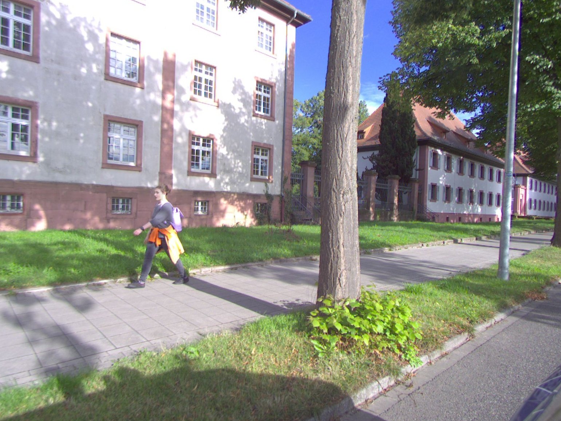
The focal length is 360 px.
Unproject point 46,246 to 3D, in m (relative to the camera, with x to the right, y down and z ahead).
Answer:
(-4.80, 0.71, 7.13)

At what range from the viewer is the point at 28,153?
12.0 m

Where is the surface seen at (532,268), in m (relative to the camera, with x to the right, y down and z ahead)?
(6.08, 1.34, 9.18)

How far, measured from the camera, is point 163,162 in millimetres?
15310

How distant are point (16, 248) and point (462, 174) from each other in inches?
1590

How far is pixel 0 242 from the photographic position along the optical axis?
726 cm

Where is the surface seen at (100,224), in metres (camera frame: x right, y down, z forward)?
(-6.96, 0.53, 13.55)

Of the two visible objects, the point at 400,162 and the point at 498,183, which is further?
the point at 498,183

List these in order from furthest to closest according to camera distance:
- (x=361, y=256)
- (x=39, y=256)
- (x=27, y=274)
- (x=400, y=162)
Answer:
(x=400, y=162) > (x=361, y=256) > (x=39, y=256) > (x=27, y=274)

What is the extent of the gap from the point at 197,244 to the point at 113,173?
23.9 feet

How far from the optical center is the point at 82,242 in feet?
26.3

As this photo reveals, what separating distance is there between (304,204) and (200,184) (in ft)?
24.6

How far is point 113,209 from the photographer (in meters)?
14.0

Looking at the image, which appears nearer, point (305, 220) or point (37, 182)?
point (37, 182)

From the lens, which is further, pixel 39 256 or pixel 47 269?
pixel 39 256

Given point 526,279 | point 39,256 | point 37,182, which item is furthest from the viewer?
point 37,182

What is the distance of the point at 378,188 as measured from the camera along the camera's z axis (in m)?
32.4

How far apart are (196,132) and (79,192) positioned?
18.8 ft

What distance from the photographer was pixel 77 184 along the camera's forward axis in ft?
42.4

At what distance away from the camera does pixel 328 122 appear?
3885 millimetres

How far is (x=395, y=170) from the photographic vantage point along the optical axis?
3138cm

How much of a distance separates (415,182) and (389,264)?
2497cm

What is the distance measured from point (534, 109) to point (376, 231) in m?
6.69
